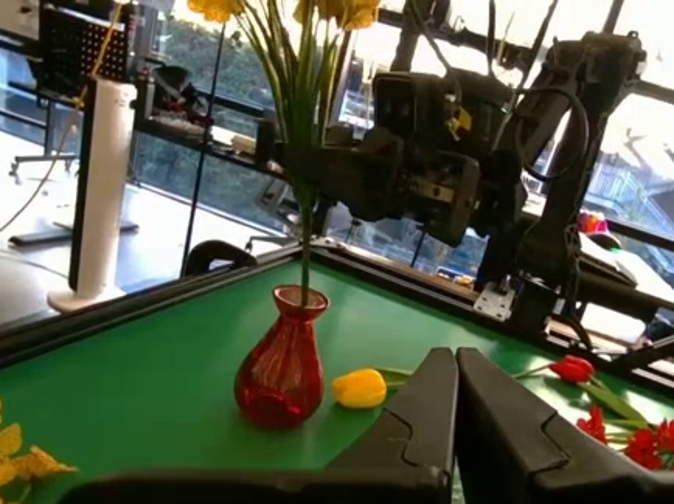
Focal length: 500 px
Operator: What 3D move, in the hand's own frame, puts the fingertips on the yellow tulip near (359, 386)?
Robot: 48 mm left; 172 mm down; 277 mm forward
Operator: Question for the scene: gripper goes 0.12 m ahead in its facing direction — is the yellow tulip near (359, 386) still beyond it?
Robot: yes
